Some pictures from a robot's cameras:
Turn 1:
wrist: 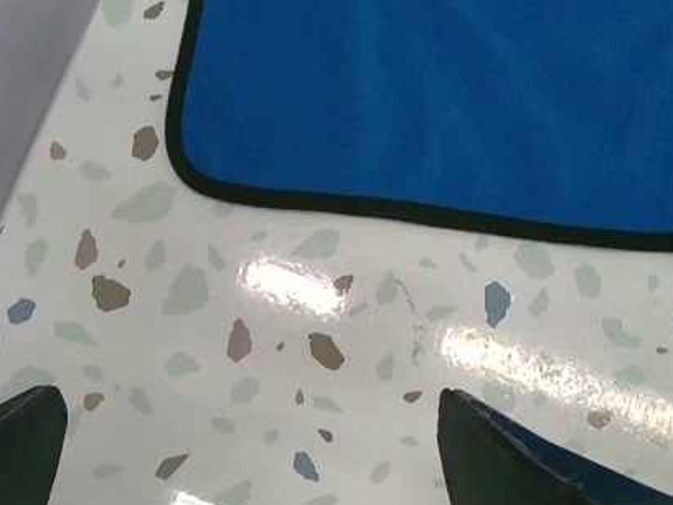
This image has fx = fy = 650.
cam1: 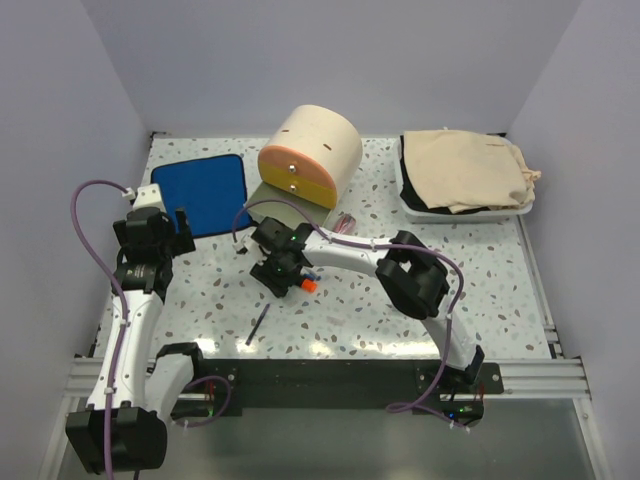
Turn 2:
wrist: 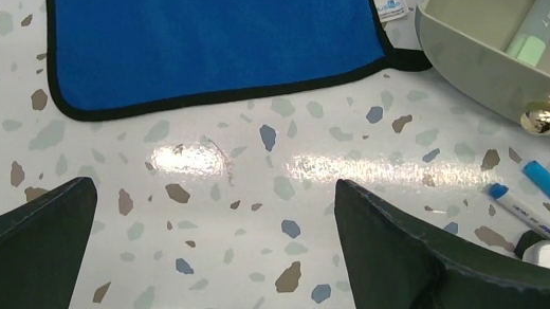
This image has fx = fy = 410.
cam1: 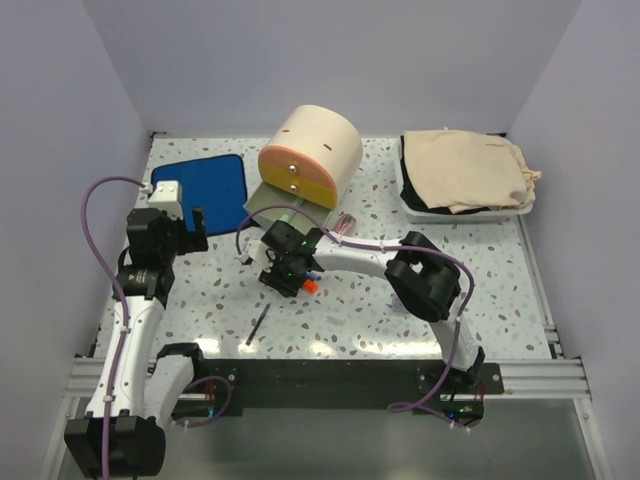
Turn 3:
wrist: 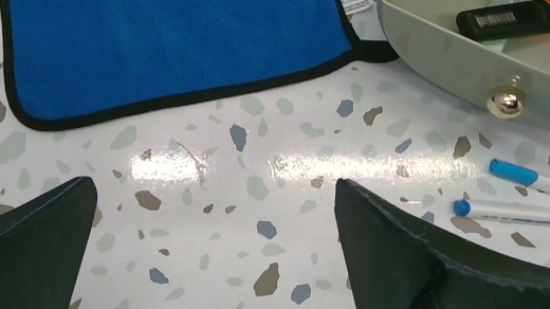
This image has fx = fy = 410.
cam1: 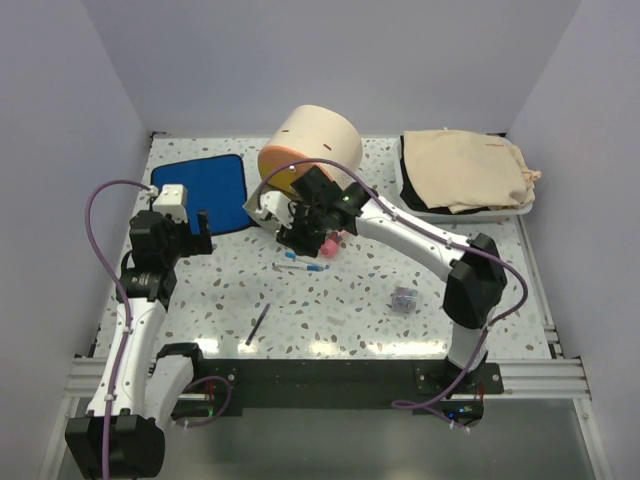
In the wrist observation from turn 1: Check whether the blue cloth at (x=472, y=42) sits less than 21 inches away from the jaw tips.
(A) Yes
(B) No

A

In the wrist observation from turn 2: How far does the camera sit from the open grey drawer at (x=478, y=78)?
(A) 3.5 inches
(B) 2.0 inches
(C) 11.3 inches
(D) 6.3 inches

C

